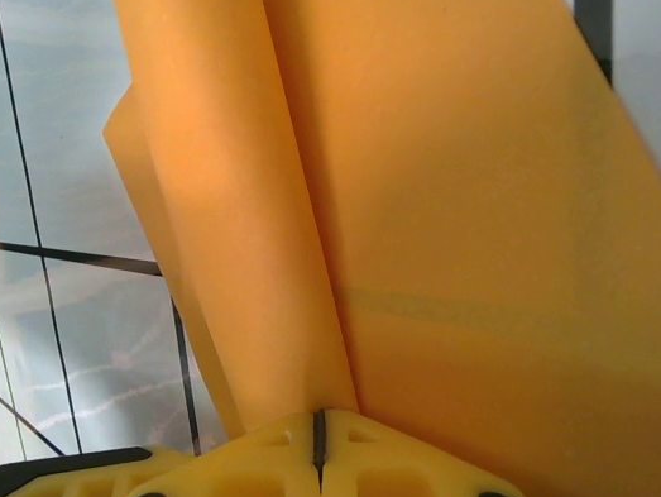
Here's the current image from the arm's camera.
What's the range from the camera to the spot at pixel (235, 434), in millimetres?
approximately 121 mm
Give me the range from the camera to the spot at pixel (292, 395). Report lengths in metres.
approximately 0.089 m
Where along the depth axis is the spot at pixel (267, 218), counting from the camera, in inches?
approximately 3.2 in
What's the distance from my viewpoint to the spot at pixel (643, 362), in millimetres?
approximately 60 mm
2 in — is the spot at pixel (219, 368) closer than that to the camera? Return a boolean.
false
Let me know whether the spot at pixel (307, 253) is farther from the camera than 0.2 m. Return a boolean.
false
